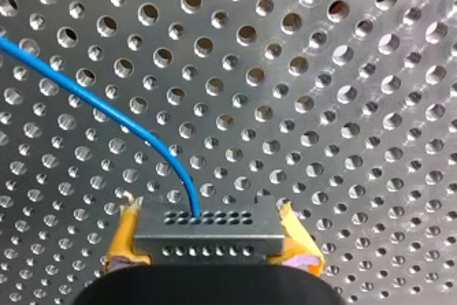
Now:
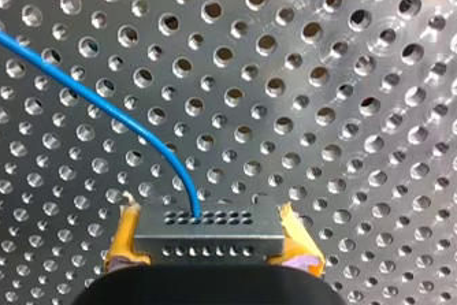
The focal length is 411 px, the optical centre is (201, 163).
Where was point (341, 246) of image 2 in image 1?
[304, 141]
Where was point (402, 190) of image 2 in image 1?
[370, 71]
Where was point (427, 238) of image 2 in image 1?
[396, 127]
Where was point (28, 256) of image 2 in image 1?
out of view
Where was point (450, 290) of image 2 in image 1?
[420, 187]
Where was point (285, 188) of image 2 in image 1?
[241, 71]
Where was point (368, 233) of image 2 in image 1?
[333, 123]
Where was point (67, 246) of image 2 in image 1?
[3, 151]
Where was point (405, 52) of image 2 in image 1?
out of view
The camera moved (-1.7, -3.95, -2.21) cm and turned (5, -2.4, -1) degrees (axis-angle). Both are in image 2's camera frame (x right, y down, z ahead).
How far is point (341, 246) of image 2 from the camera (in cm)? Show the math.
Same point in image 1: (304, 141)
Lens distortion: small
Corrected for the turn = (304, 141) rotated by (-5, 2.4, 1) degrees = (322, 179)
Disparity in y = 179 - 246 = -67 px
Pixels from centre = 179 - 163 = 16 px
Depth = (focal length * move down - pixels from centre * move ahead) / disparity = (411 * (-3.95) - 16 * (-2.21)) / (-67) = (-1623.45 - (-35.36)) / (-67) = -1588.09 / (-67) = 23.7 cm
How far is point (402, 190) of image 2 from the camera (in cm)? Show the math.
Same point in image 1: (370, 71)
Lens distortion: small
Corrected for the turn = (370, 71) rotated by (-5, 2.4, 1) degrees = (389, 110)
Disparity in y = 110 - 190 = -80 px
Pixels from centre = 110 - 163 = -53 px
Depth = (focal length * move down - pixels from centre * move ahead) / disparity = (411 * (-3.95) - (-53) * (-2.21)) / (-80) = (-1623.45 - 117.13) / (-80) = -1740.58 / (-80) = 21.8 cm
